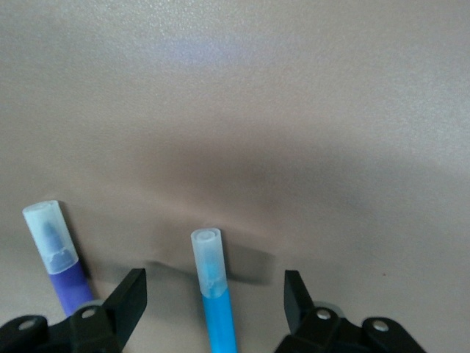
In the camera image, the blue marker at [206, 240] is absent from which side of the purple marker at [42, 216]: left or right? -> left
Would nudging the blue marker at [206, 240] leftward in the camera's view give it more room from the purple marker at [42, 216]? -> no
